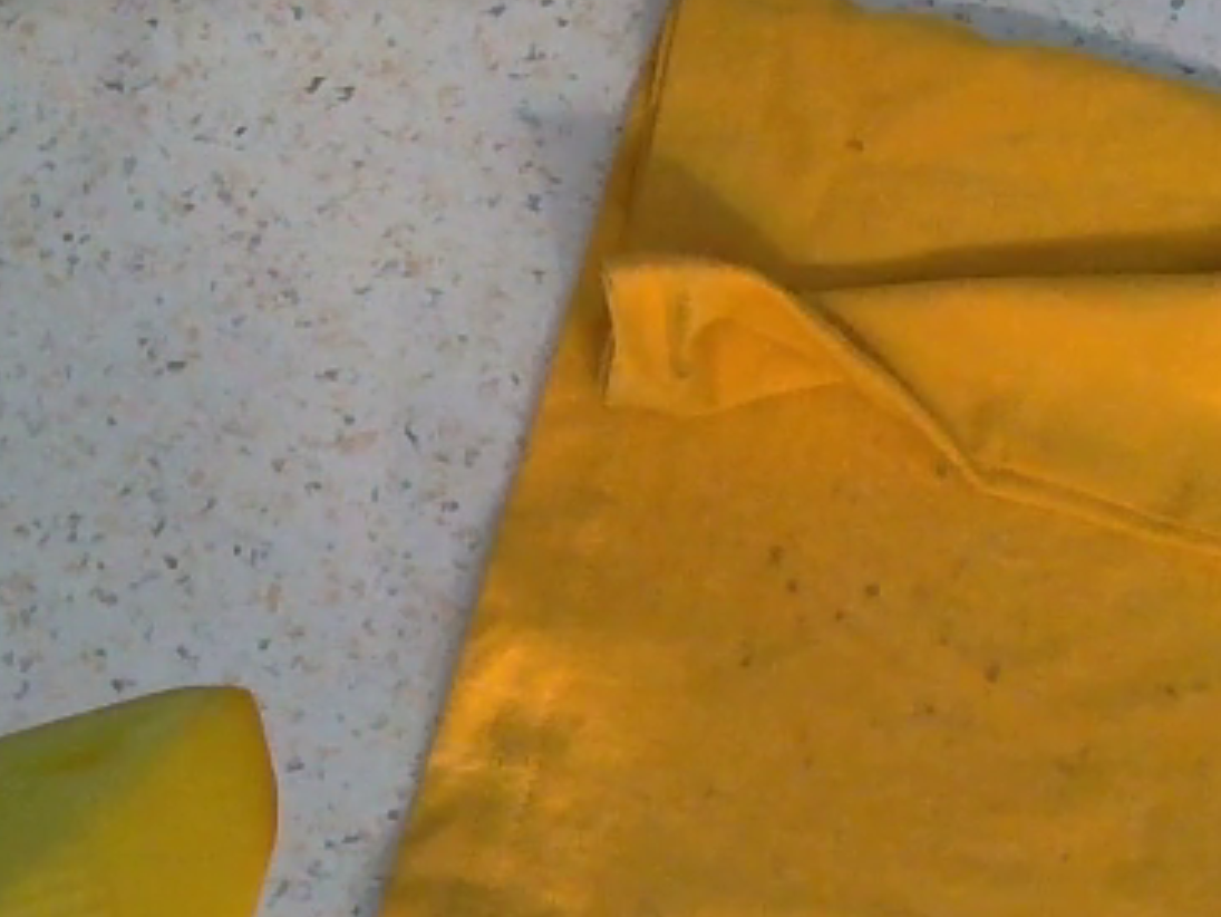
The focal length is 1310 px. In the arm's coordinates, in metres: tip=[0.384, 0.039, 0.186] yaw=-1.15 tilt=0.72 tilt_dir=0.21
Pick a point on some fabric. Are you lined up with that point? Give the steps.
Fabric: at (1031, 413)
Going straight down, the gripper lands at: (616, 648)
Offset right in the image ≈ 0.086 m
Offset up in the image ≈ 0.048 m
Image right, in the arm's axes = (cos(yaw), sin(yaw)) = (cos(-1.15), sin(-1.15)) = (0.408, -0.913)
Image up, in the arm's axes = (-sin(yaw), cos(yaw)) = (0.913, 0.408)
Move = offset right * image right + offset up * image up = 0.086 * (0.408, -0.913) + 0.048 * (0.913, 0.408) = (0.079, -0.059) m
Goal = tip + move = (0.384, 0.039) + (0.079, -0.059) = (0.463, -0.020) m
Length of the move = sqrt(0.079^2 + (-0.059)^2) = 0.099 m
Lined up (within 0.02 m)? 0.099 >= 0.02, so no
